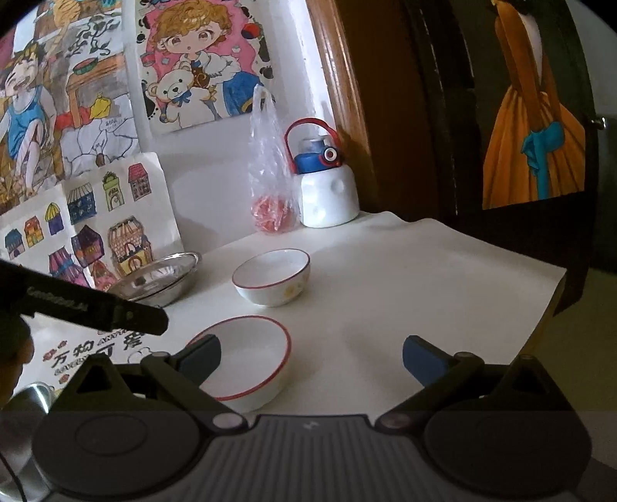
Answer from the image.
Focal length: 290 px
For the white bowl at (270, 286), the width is 7.7 cm.
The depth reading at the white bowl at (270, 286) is 27.0 cm.
